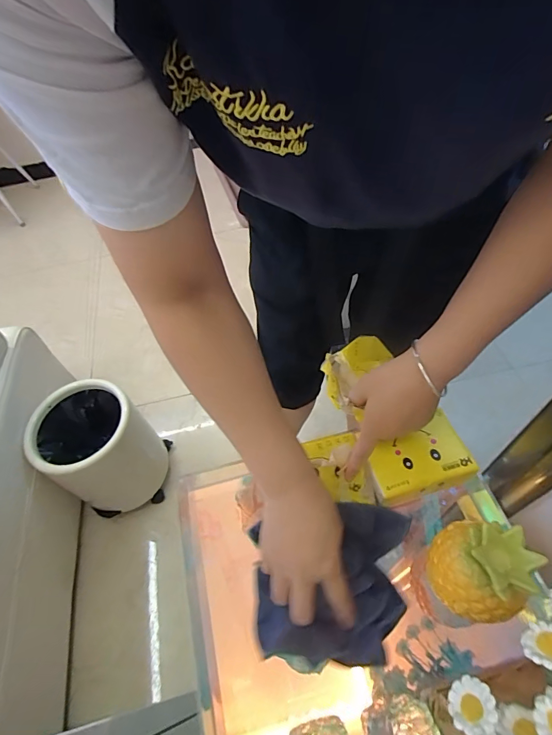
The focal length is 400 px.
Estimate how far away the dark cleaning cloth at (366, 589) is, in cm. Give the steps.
Opposite edges: (344, 502), (344, 666)
Actual size ≈ 17.8 cm
Size in the image = 666 - 502 = 164 px
Depth = focal length * actual size / size in the image = 400 * 17.8 / 164 = 43.4 cm
